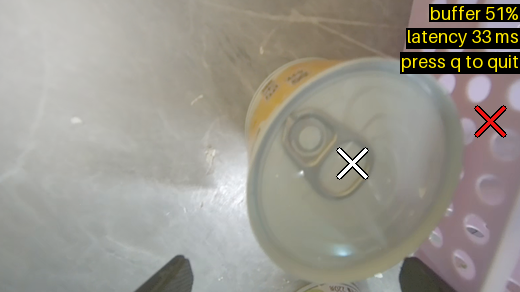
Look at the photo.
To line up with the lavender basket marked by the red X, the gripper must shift right.
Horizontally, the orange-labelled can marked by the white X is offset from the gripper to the right.
